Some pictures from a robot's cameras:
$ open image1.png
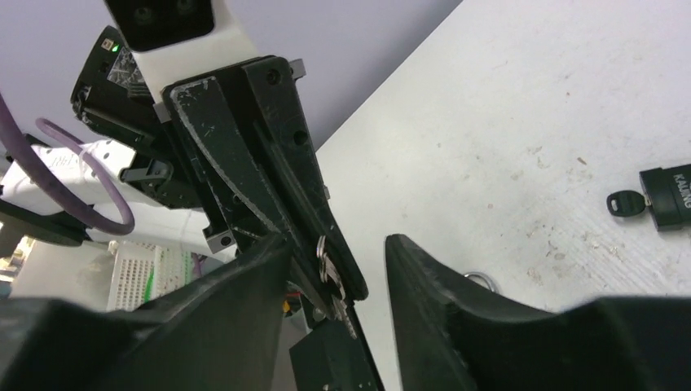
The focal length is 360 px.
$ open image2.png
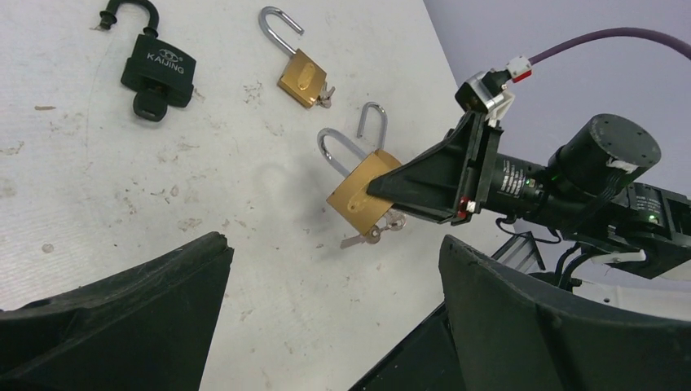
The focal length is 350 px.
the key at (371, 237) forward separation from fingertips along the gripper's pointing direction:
105 mm
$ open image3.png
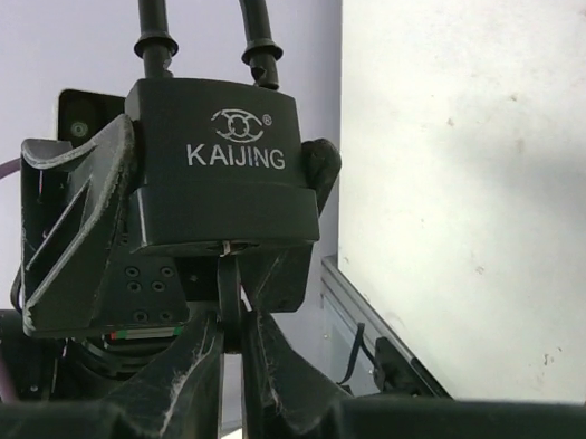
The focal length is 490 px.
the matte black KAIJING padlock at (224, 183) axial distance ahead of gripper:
19 mm
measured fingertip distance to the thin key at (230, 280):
14 mm
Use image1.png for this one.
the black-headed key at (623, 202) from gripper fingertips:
326 mm
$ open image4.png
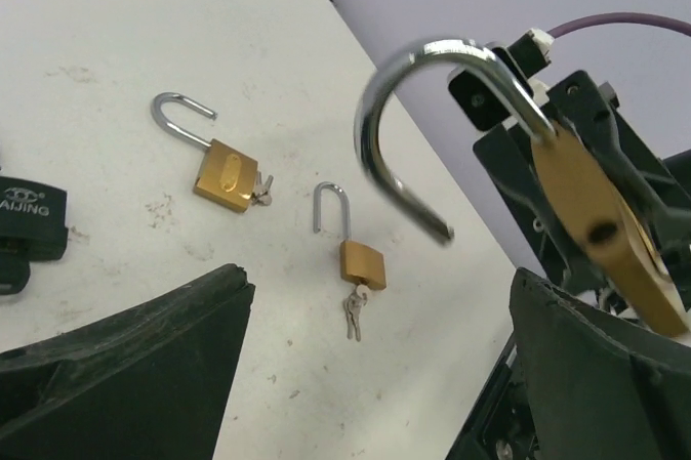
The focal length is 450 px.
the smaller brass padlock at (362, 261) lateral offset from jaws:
left: 29 mm
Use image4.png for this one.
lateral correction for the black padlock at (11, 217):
left
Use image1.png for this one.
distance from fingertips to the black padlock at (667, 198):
327 mm
